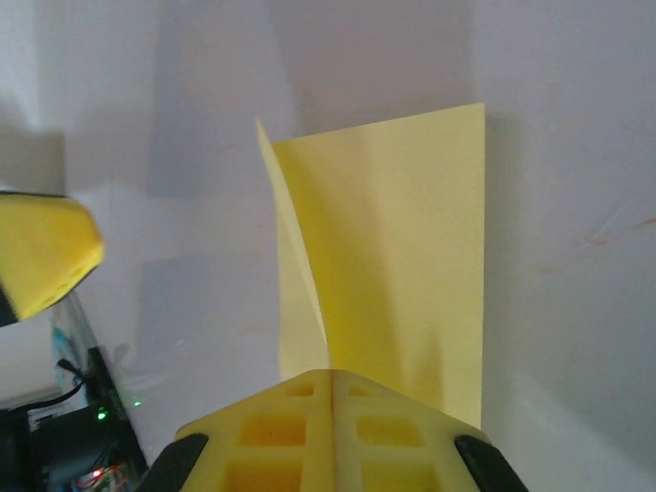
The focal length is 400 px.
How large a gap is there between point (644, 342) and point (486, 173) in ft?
0.159

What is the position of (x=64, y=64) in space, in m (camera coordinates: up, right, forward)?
(0.202, -0.290, 0.441)

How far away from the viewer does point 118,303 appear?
0.376m

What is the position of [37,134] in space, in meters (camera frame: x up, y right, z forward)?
(0.142, -0.369, 0.510)

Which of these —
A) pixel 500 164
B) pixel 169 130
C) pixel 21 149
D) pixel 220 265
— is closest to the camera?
pixel 500 164

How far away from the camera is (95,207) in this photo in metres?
0.406

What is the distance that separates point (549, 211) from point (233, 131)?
0.470 ft

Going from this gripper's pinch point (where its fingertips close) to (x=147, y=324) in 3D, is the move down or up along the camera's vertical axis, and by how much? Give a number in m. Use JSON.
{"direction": "down", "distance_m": 0.028}

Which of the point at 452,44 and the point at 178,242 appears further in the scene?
the point at 178,242

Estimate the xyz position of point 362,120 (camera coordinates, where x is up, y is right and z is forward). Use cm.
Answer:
(4.0, 1.2, 12.8)

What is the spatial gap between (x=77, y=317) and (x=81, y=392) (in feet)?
0.310

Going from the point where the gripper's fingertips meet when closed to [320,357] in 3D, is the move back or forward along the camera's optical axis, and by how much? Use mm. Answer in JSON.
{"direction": "forward", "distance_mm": 59}

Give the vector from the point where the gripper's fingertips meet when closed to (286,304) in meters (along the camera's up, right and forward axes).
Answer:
(0.009, -0.018, 0.074)

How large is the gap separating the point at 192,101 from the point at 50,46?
0.399m

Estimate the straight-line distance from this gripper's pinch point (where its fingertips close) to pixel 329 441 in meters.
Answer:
0.032

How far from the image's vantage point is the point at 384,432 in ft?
0.237

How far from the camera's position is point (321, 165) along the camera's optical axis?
135mm

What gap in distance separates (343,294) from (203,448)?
81 mm

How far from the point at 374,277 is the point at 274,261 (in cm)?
6.1

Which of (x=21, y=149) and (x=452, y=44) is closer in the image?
(x=452, y=44)

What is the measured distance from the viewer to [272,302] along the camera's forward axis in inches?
7.03

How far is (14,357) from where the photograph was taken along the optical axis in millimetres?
632

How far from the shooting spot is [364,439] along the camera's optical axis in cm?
7.1

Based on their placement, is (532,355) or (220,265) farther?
(220,265)

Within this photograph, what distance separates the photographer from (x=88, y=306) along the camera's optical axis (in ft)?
1.593

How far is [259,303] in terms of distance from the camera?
0.186 metres

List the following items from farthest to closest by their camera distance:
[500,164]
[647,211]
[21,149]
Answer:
1. [21,149]
2. [500,164]
3. [647,211]
